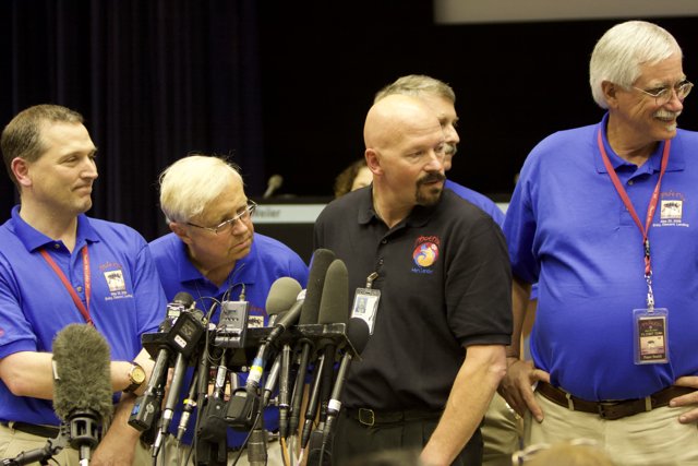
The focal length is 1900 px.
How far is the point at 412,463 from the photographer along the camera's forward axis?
3.04 meters

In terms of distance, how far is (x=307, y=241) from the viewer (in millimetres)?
9778

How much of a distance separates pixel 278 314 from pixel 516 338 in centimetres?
189

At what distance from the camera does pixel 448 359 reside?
5.48 m

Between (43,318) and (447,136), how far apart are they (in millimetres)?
1908

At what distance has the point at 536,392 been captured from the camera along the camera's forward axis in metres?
6.16

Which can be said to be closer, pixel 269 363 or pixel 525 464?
pixel 525 464

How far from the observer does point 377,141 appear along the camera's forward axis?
18.5ft

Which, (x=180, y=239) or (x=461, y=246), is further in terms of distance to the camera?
(x=180, y=239)

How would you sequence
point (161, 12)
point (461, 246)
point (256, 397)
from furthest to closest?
point (161, 12), point (461, 246), point (256, 397)

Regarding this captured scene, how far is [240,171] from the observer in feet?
38.2

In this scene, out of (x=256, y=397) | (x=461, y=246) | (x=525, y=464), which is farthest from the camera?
(x=461, y=246)

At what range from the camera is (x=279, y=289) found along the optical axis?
4.73 metres

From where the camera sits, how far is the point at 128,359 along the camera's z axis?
6.16m

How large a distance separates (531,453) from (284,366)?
1010mm

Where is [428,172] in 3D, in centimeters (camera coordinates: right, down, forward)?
(23, -18, 554)

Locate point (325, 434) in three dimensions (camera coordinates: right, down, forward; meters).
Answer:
(-0.05, 0.47, 4.38)

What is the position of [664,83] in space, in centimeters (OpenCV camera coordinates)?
(95, -45, 569)

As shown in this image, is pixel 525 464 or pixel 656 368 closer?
pixel 525 464

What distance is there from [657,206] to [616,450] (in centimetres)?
74

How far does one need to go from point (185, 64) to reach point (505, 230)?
18.1 feet

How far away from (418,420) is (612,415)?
63 centimetres

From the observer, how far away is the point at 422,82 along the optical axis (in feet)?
24.4
